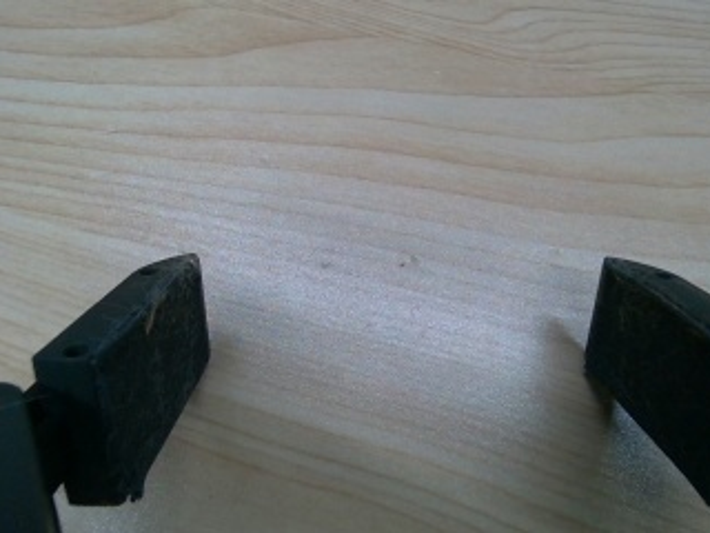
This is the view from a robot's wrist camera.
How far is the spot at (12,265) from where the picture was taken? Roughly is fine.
about 110 mm
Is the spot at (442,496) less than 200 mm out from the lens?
yes
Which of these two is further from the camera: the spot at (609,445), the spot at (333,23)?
the spot at (333,23)
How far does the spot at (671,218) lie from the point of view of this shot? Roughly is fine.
about 117 mm
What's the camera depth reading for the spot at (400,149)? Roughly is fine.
about 126 mm
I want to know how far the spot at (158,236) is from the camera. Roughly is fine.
about 114 mm
